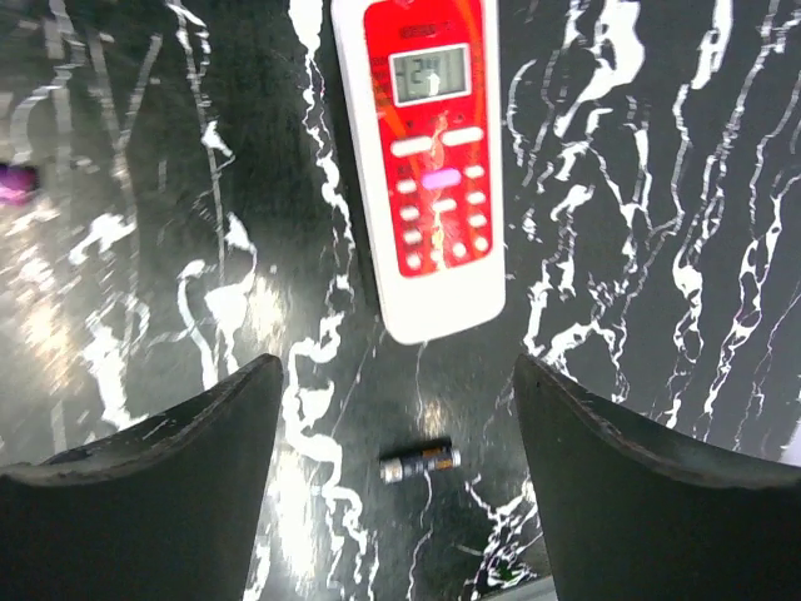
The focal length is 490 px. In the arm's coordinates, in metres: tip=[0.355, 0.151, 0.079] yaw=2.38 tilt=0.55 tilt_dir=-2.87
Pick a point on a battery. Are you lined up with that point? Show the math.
Battery: at (441, 457)
Spot straight below the gripper: (354, 294)
Offset right in the image ≈ 0.042 m
Offset up in the image ≈ -0.099 m
Image right, in the arm's axes = (cos(yaw), sin(yaw)) = (cos(2.38), sin(2.38)) = (-0.724, 0.690)
Image up, in the arm's axes = (-sin(yaw), cos(yaw)) = (-0.690, -0.724)
Move = offset right × image right + offset up × image up = 0.042 × (-0.724, 0.690) + (-0.099) × (-0.690, -0.724) = (0.038, 0.101) m
New position = tip + move = (0.355, 0.151) + (0.038, 0.101) = (0.393, 0.252) m
Length of the move = √(0.038² + 0.101²) = 0.108 m
Lined up (within 0.02 m)? 0.108 ≥ 0.02, so no
